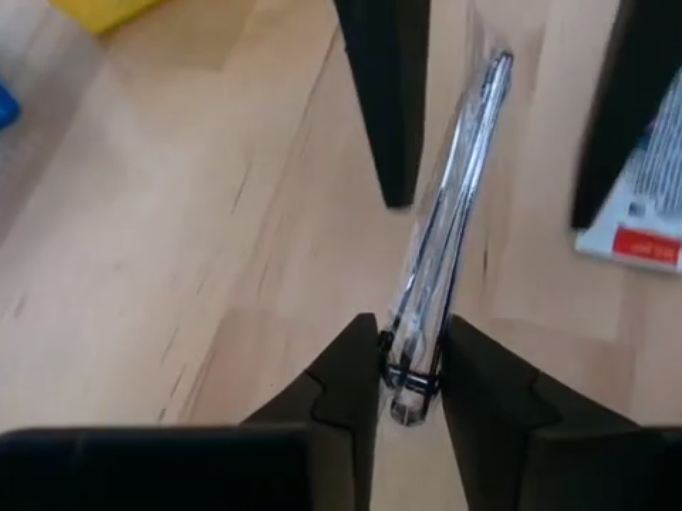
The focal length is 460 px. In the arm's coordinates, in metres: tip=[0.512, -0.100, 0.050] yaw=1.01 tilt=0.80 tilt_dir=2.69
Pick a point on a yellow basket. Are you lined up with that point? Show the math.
Yellow basket: at (100, 20)
Where the gripper would land if it went straight down: (410, 339)
Gap right in the picture ≈ -0.146 m
Gap up in the picture ≈ 0.175 m
Picture right, in the arm's axes = (cos(yaw), sin(yaw)) = (cos(1.01), sin(1.01)) = (0.532, 0.847)
Picture up, in the arm's axes = (-sin(yaw), cos(yaw)) = (-0.847, 0.532)
Move = gap right × picture right + gap up × picture up = -0.146 × (0.532, 0.847) + 0.175 × (-0.847, 0.532) = (-0.226, -0.031) m
Goal = tip + move = (0.512, -0.100) + (-0.226, -0.031) = (0.286, -0.131) m
Length of the move = √((-0.226)² + (-0.031)²) = 0.228 m
Lined up (within 0.02 m)? 0.228 ≥ 0.02, so no
